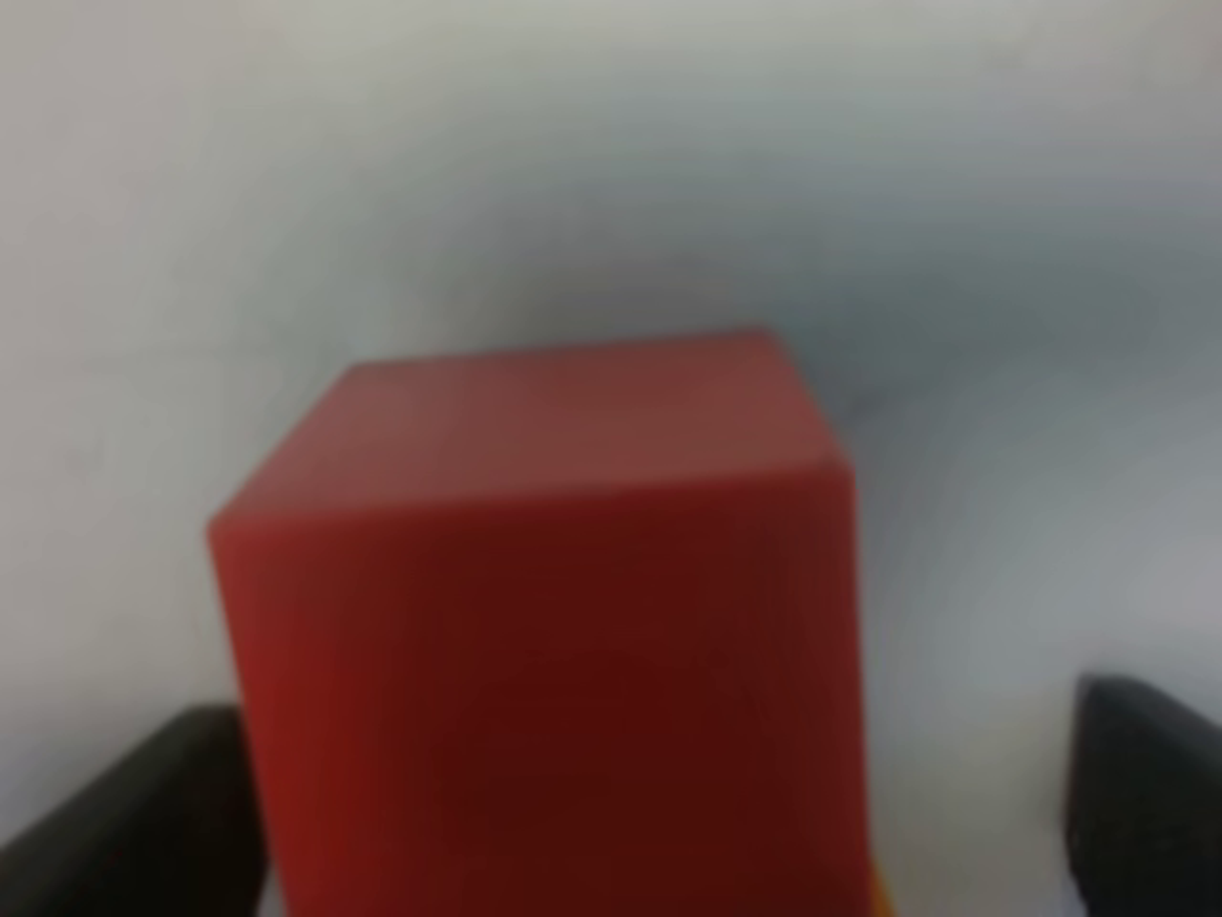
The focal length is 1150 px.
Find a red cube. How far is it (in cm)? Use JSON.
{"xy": [556, 633], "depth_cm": 7.4}
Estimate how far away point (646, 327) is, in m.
0.108
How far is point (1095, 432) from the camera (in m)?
0.113
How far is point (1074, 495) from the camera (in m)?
0.115
